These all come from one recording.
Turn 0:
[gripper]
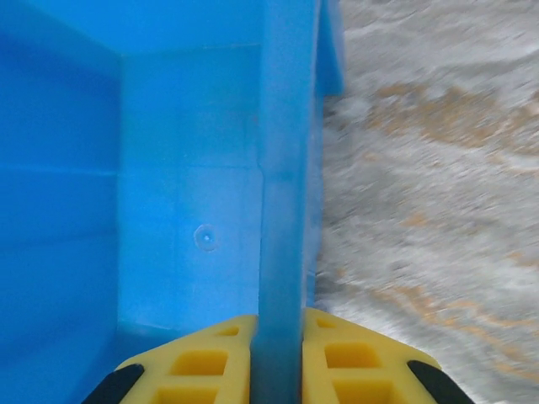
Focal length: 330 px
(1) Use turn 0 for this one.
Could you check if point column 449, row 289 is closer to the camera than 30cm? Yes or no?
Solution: yes
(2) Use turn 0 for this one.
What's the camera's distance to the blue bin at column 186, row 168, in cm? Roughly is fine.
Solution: Close to 19cm.
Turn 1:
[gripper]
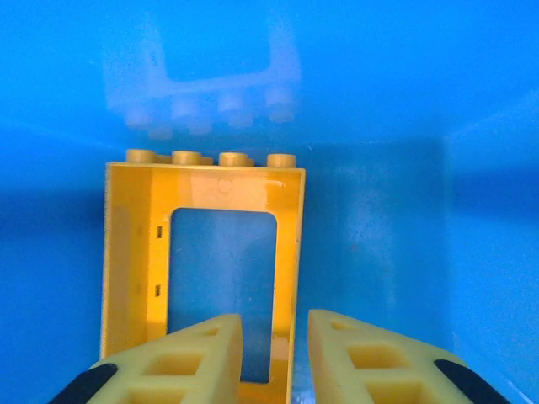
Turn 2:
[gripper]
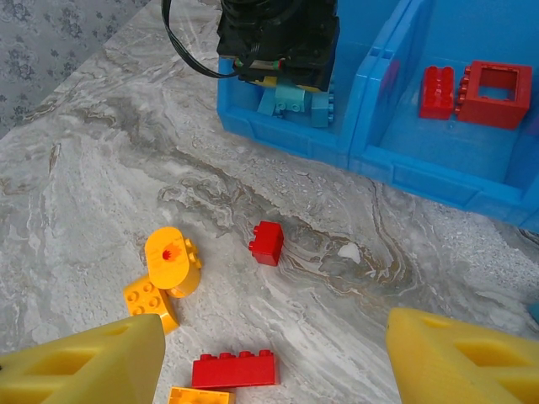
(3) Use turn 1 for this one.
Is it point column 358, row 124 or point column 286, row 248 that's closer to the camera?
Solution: Looks like point column 358, row 124.
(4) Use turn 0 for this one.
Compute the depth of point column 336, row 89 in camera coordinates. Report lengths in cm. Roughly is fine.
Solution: Point column 336, row 89 sits about 17cm away.
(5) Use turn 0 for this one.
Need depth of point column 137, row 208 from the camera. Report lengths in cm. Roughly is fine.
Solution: Its depth is about 20cm.
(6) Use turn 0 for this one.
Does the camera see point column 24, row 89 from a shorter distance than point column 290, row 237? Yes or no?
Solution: no
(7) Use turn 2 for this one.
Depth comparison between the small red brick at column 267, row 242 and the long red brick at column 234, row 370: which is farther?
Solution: The small red brick is the more distant one.
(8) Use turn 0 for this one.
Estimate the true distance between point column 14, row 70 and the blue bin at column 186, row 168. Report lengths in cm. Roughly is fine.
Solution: Approximately 9cm.
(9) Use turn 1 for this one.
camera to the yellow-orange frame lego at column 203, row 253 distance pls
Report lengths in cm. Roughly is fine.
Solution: It's 14cm away.
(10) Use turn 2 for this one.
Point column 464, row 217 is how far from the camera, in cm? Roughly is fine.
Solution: That's 31cm.
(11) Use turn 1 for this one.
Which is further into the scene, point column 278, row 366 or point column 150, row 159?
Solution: Point column 278, row 366 is further.
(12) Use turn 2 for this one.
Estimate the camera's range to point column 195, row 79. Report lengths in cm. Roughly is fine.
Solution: 48cm.
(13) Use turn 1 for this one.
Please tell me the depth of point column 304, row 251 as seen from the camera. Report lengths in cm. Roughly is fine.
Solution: Close to 13cm.
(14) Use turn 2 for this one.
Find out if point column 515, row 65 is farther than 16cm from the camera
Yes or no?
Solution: yes
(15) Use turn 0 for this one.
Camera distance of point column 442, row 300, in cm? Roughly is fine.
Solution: Depth: 16cm.
